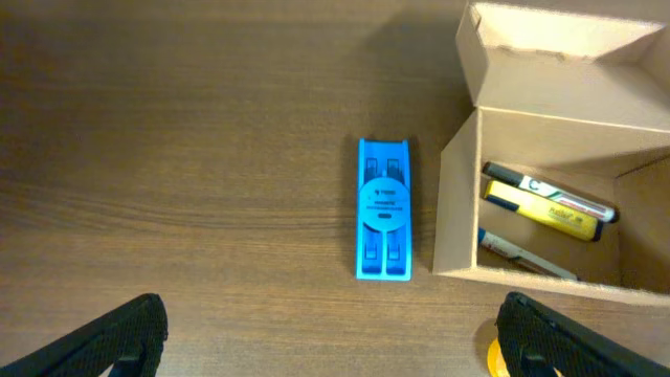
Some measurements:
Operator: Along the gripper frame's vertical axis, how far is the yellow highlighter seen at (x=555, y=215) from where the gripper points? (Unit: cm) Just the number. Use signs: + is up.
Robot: -10.4
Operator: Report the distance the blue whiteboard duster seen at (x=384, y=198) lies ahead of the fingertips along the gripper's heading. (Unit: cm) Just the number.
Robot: 23.1
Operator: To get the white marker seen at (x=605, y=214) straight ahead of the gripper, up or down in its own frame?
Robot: down
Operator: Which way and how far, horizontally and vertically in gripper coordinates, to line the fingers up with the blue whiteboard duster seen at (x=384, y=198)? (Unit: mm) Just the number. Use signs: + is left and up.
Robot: [-49, -85]
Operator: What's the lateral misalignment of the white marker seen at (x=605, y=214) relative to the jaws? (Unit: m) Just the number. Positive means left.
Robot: -0.277
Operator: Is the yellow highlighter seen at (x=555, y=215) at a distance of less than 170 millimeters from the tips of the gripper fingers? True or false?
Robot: False
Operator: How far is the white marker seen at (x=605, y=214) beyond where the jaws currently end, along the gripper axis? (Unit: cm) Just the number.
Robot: 22.9
